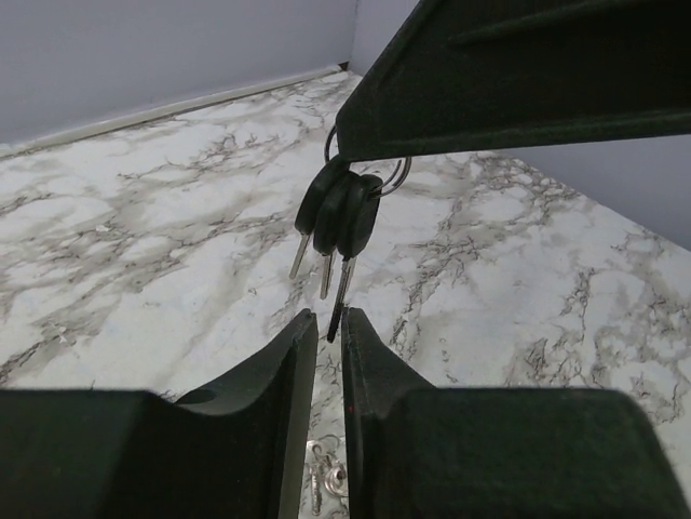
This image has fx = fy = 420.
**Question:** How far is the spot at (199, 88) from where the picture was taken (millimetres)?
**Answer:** 592

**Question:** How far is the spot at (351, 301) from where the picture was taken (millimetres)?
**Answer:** 371

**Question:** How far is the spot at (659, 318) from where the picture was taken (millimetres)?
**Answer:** 431

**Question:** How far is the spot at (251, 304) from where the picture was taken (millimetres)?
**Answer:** 349

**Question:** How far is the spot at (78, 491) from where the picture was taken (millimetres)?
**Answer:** 29

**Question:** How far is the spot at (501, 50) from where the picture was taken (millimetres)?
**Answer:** 88

